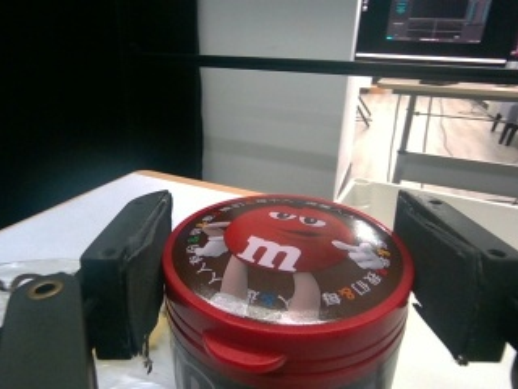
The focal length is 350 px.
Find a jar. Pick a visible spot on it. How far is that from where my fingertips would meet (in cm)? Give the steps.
Where the fingertips would meet: pixel (279, 214), depth ≈ 11.2 cm
Jar: pixel (288, 273), depth ≈ 6.9 cm
Forward = object depth - fingertip depth = 6.9 - 11.2 = -4.3 cm
Right of the fingertips ≈ -0.2 cm
Down from the fingertips ≈ 0.9 cm
Total distance = √(forward² + right² + down²) = √((-4.3)² + (-0.2)² + 0.9²) = 4.4 cm
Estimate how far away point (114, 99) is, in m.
1.394
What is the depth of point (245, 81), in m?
1.752
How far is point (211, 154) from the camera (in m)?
1.983
